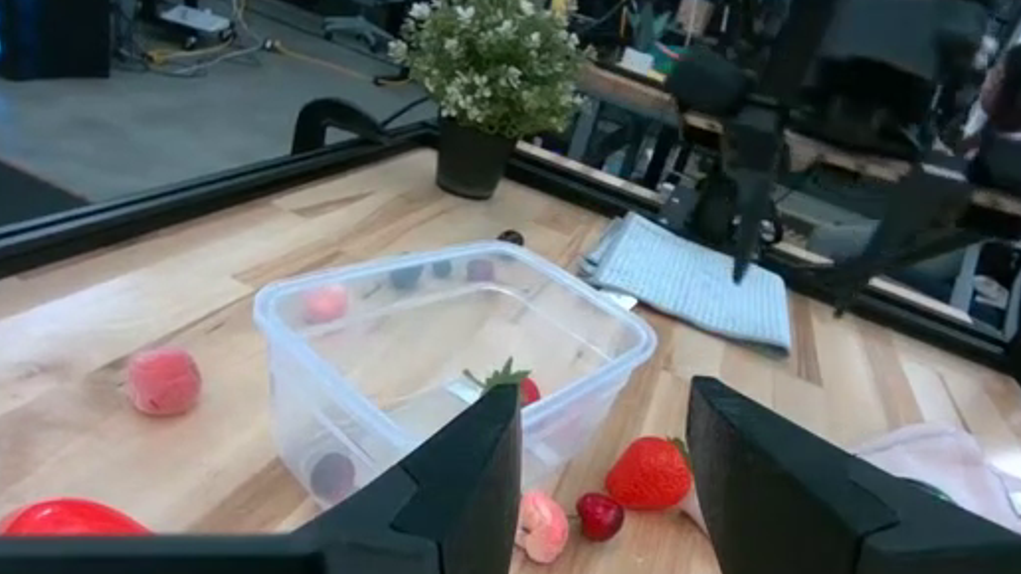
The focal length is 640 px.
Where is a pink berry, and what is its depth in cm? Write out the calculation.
Position in the image: (165, 379)
Endpoints: (164, 349), (164, 414)
Span in the image = 414 - 349 = 65 px
Actual span ~ 3.0 cm
Distance = focal length * actual span / span in the image = 640 * 3.0 / 65 = 29.5 cm
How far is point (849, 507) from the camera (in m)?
0.062
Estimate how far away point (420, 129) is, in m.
0.754
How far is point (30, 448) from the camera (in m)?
0.262
